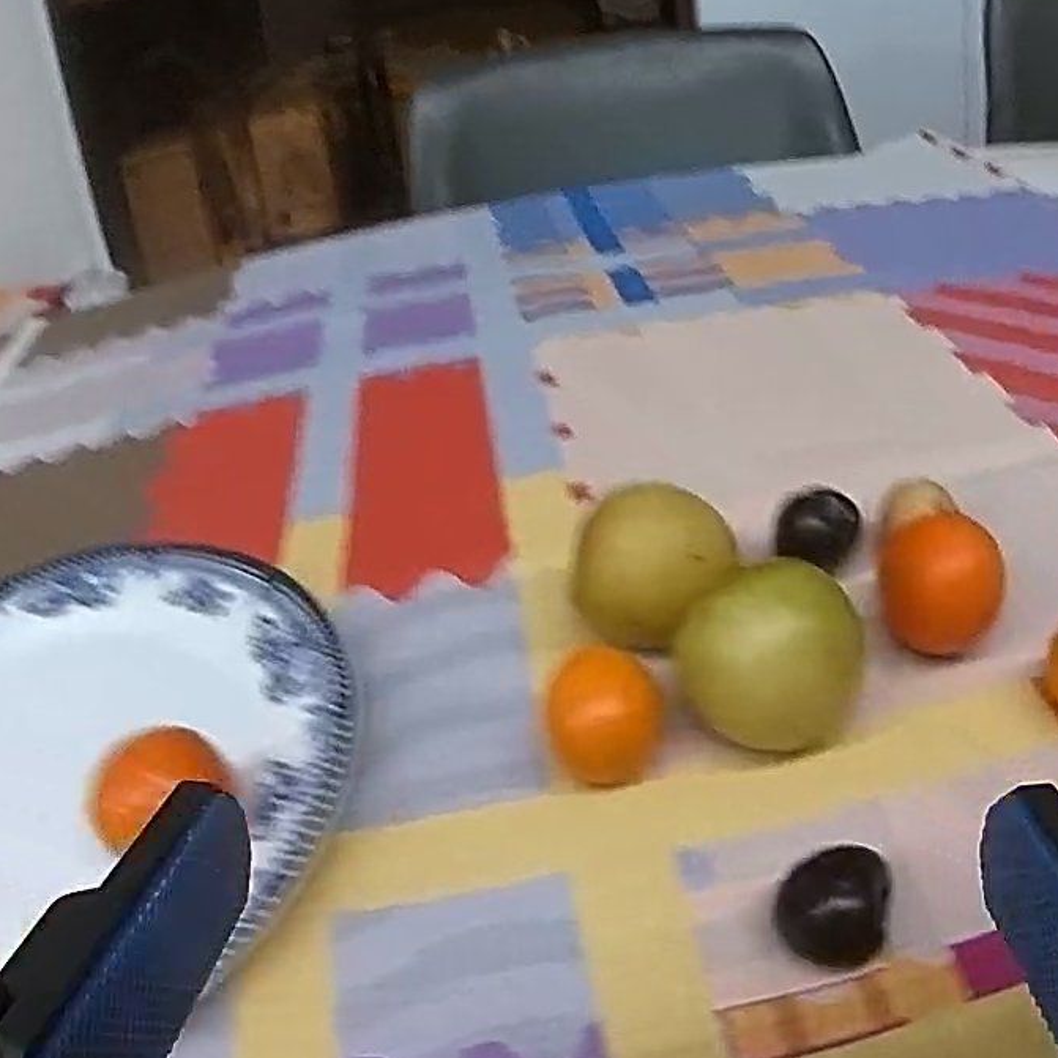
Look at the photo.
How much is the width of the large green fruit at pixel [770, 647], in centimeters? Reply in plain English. The true width of the large green fruit at pixel [770, 647] is 4.6 cm.
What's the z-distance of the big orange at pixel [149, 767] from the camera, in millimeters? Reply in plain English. The estimated depth of the big orange at pixel [149, 767] from the camera is 215 mm.
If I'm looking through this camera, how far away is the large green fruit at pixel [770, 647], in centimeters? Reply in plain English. From where the picture was taken, the large green fruit at pixel [770, 647] is about 22.9 cm away.
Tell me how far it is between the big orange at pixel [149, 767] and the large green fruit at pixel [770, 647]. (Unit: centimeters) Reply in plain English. The real-world distance between the big orange at pixel [149, 767] and the large green fruit at pixel [770, 647] is approximately 15.6 cm.
